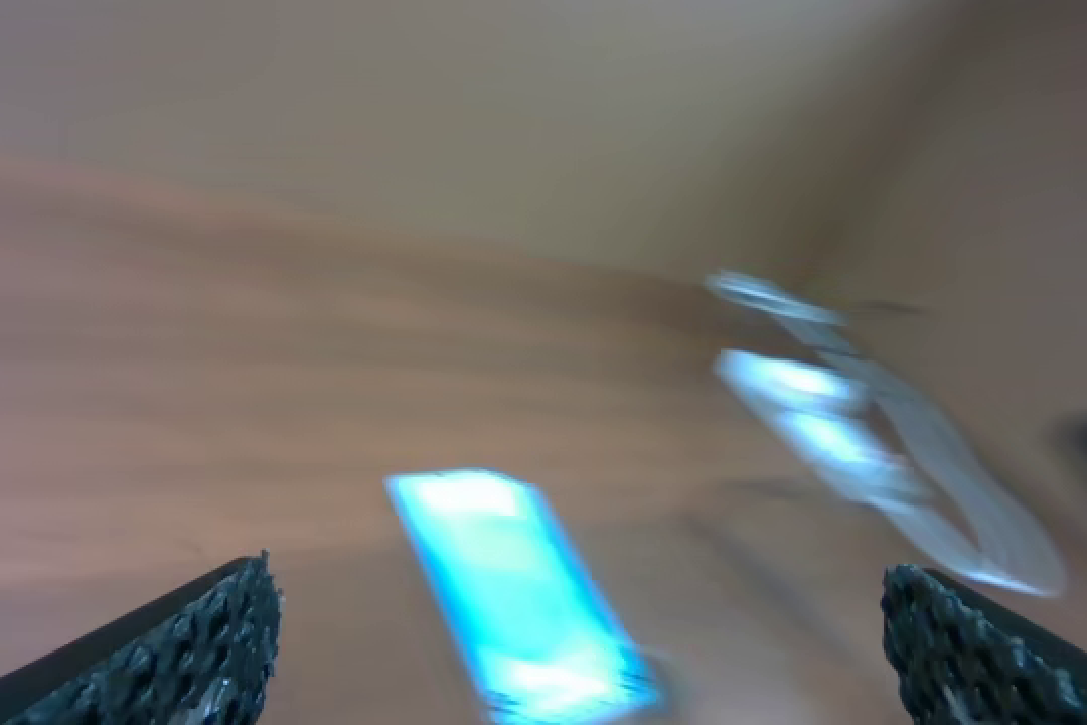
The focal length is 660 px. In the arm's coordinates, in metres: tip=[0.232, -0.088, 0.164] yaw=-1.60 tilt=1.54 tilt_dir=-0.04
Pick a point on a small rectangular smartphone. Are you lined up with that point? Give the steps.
Small rectangular smartphone: pixel (558, 671)
Where the gripper would land if lowered straight down: below the image
Gap right in the image ≈ 0.055 m
Gap up in the image ≈ 0.131 m
Image right, in the arm's axes = (cos(yaw), sin(yaw)) = (cos(-1.60), sin(-1.60)) = (-0.029, -1.000)
Image up, in the arm's axes = (-sin(yaw), cos(yaw)) = (1.000, -0.029)
Move = gap right * image right + gap up * image up = 0.055 * (-0.029, -1.000) + 0.131 * (1.000, -0.029) = (0.129, -0.059) m
Goal = tip + move = (0.232, -0.088) + (0.129, -0.059) = (0.361, -0.147) m
Distance to move = sqrt(0.129^2 + (-0.059)^2) = 0.142 m
Lined up (within 0.02 m)? 0.142 >= 0.02, so no
